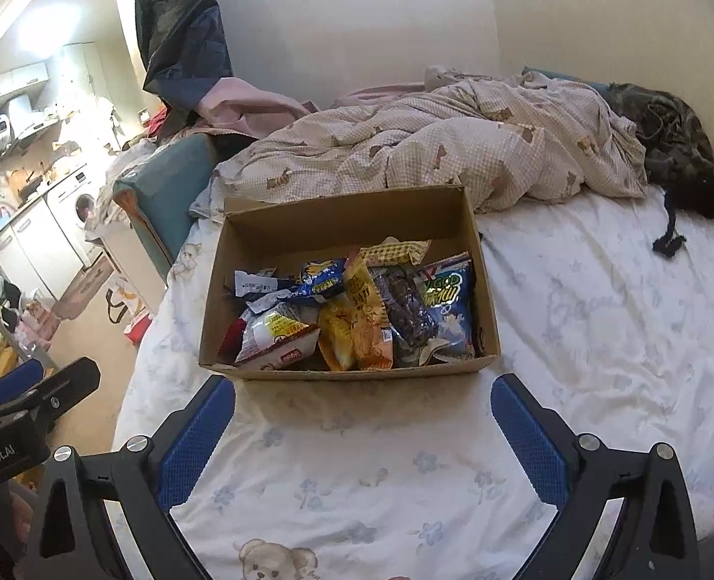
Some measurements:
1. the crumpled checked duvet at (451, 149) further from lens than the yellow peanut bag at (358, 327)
Yes.
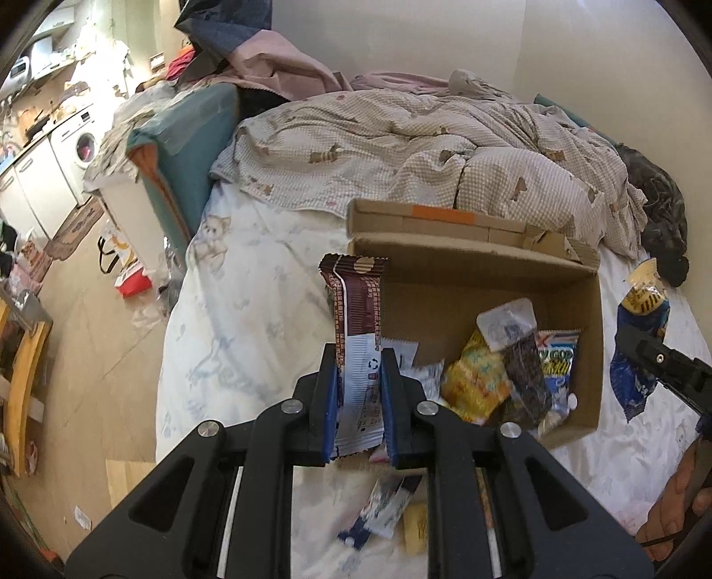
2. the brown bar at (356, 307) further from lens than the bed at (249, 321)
No.
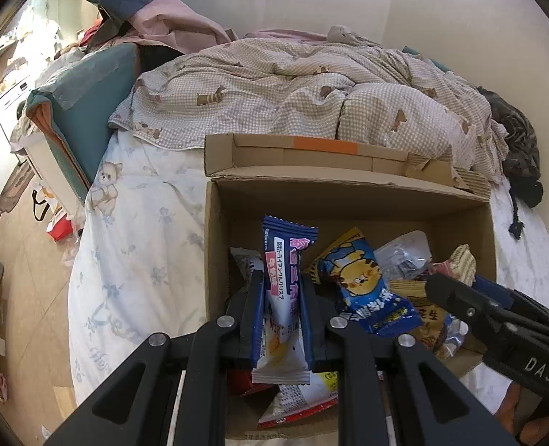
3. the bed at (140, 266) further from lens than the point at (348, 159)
No.
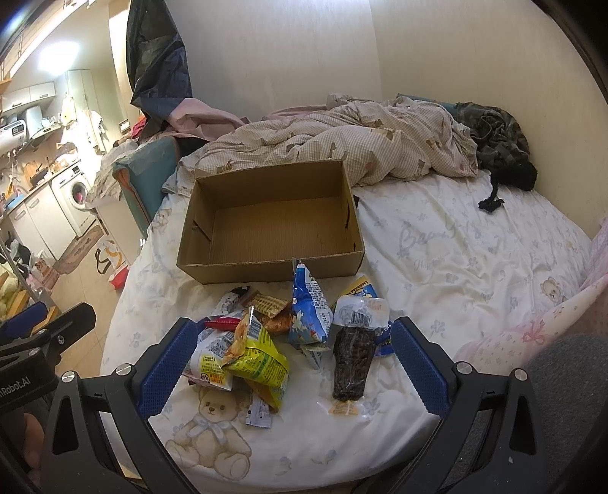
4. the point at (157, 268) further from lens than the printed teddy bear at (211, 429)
Yes.
